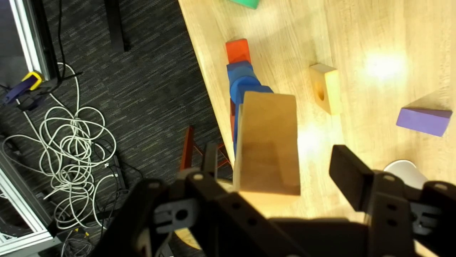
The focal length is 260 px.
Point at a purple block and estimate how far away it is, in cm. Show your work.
Location: (425, 120)
Endpoints: (421, 131), (426, 109)
Size in pixels = √((426 − 421)² + (131 − 109)²) = 23 px
True size ≈ 4.3 cm
Depth = focal length × true size ÷ size in pixels = 260 × 4.3 ÷ 23 = 48.6 cm
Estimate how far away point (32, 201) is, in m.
1.525
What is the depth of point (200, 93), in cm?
146.6
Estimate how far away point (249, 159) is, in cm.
16.7
